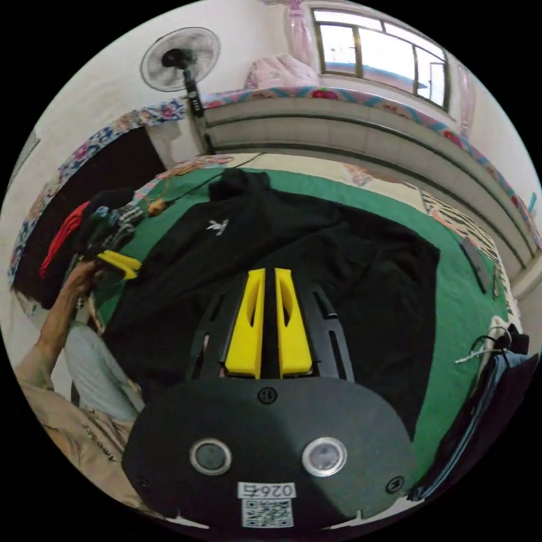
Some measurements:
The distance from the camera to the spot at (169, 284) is 16.2 inches.
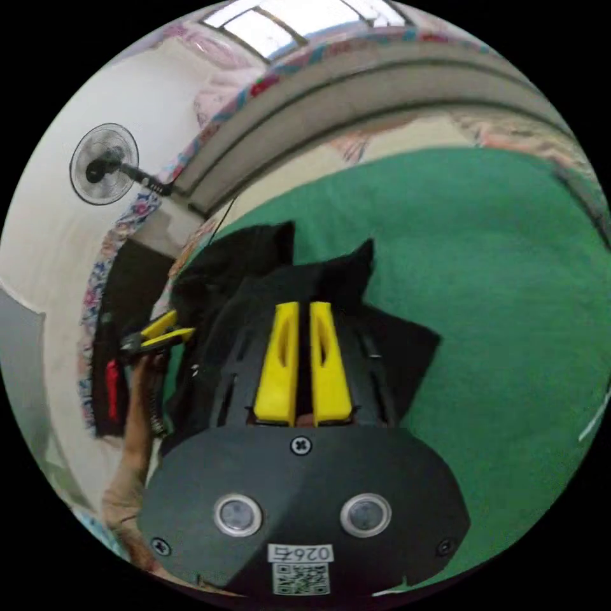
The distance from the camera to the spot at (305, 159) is 20.0 inches.
